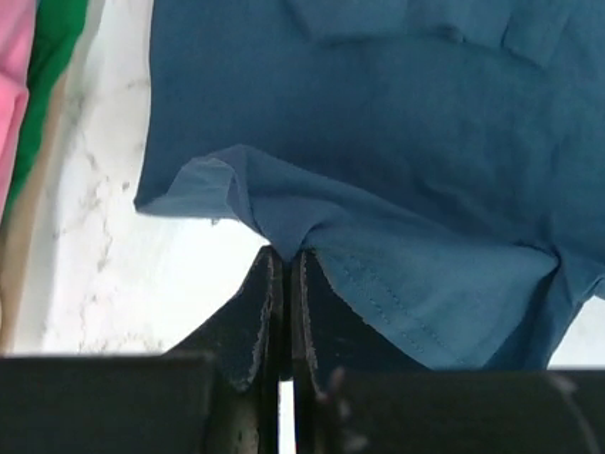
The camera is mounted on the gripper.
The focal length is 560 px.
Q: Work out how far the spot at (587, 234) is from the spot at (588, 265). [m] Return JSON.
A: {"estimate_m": 0.017}
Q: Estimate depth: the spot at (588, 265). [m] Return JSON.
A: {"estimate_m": 0.288}
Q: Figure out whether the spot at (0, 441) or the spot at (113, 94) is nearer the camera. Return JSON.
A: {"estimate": "spot at (0, 441)"}
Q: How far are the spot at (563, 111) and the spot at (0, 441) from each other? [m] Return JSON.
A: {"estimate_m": 0.306}
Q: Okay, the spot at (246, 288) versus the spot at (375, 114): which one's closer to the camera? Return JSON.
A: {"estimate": "spot at (246, 288)"}
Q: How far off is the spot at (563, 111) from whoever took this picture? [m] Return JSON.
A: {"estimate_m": 0.287}
